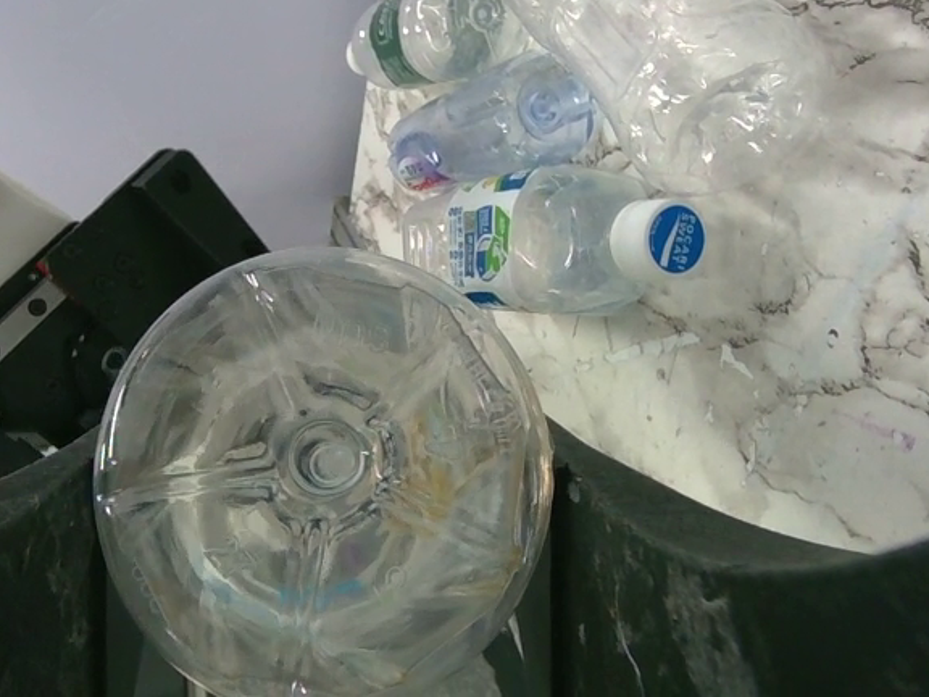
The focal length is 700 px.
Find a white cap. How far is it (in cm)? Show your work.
Location: (658, 228)
Endpoints: (610, 240), (705, 240)
Apparent span = 705 - 610 = 95 px
Real span ≈ 3.3 cm
Distance from the camera = focal length × real span / apparent span = 700 × 3.3 / 95 = 24.3 cm
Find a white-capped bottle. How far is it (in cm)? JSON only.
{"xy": [436, 31], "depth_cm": 39.6}
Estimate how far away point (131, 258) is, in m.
0.226
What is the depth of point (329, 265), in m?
0.103
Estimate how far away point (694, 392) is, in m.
0.290
